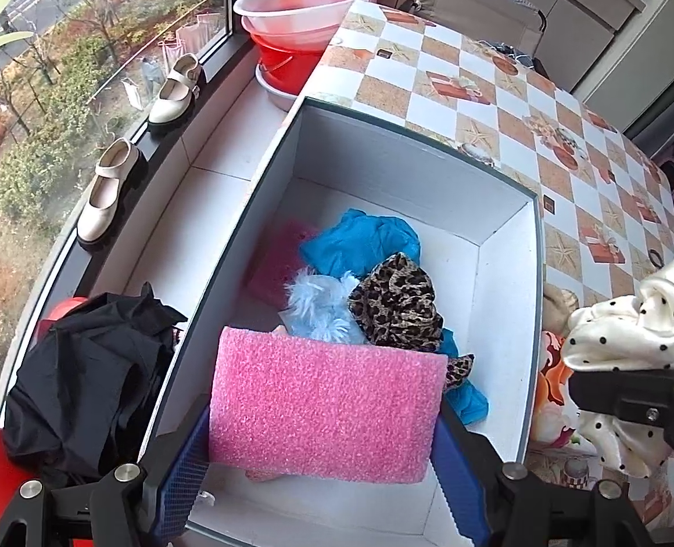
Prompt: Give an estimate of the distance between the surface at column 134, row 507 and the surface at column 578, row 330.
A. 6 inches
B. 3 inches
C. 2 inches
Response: A. 6 inches

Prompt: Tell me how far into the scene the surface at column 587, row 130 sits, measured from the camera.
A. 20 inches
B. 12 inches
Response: A. 20 inches

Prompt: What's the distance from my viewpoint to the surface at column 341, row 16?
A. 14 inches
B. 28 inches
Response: B. 28 inches

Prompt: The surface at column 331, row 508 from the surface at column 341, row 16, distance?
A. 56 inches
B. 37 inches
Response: B. 37 inches

